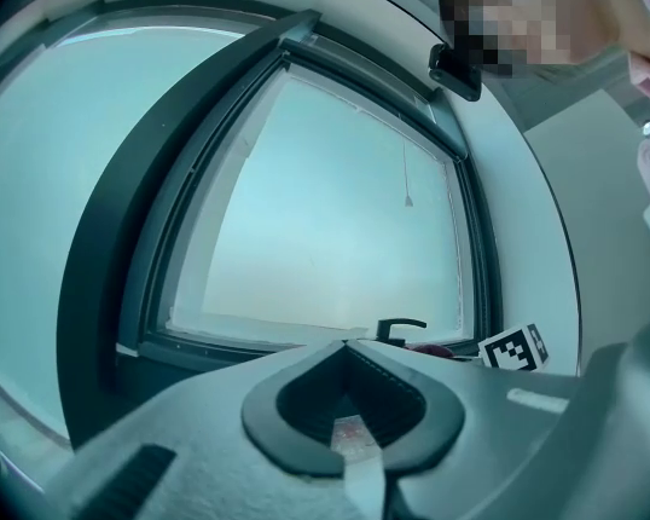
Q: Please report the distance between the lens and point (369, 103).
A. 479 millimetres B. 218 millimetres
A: A
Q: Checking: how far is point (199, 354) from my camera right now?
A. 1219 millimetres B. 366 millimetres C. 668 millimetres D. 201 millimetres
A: D
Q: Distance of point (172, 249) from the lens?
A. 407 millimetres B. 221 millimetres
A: B
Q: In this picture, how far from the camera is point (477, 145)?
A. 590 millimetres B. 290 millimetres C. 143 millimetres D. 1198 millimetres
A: A
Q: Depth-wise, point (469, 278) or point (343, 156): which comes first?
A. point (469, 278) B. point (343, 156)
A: B
